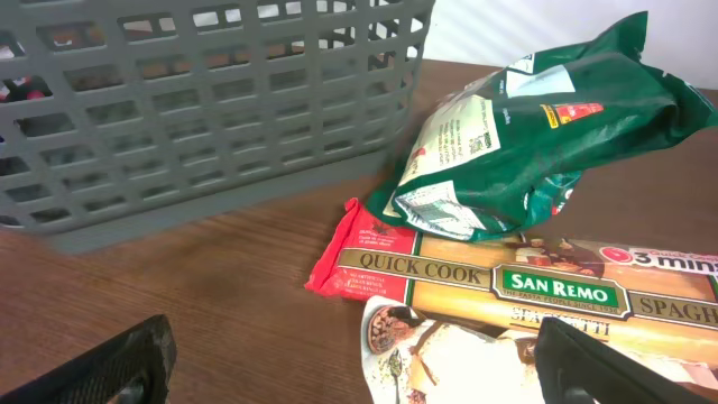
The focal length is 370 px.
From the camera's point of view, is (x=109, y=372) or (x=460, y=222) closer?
(x=109, y=372)

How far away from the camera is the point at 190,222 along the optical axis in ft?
1.045

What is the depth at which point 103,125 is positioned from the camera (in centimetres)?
23.3

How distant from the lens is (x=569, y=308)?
0.220 meters

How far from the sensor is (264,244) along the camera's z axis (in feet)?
0.986

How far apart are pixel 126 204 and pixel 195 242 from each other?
0.060 m

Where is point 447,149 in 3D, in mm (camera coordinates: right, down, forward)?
(67, -37, 267)

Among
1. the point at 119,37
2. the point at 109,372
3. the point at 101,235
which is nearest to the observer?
the point at 109,372

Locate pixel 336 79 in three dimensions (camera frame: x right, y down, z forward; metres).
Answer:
(-0.015, -0.091, 0.272)

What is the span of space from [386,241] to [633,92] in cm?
18.9

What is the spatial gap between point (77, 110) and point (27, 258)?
0.520 ft

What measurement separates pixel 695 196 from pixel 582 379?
0.376 m

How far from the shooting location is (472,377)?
20.0 cm

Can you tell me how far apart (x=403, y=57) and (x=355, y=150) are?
0.301ft

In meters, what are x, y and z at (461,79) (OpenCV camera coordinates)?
(0.154, -0.177, 0.528)

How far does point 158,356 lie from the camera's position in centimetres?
9.4

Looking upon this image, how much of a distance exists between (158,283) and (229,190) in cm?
9.1

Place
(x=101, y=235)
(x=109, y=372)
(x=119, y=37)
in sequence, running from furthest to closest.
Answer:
(x=101, y=235), (x=119, y=37), (x=109, y=372)

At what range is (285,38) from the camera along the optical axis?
0.238 metres

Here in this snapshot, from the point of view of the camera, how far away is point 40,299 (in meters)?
0.264

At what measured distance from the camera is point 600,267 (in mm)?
237

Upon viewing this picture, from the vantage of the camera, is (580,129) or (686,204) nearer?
(580,129)

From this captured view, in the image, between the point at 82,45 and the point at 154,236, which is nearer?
the point at 82,45
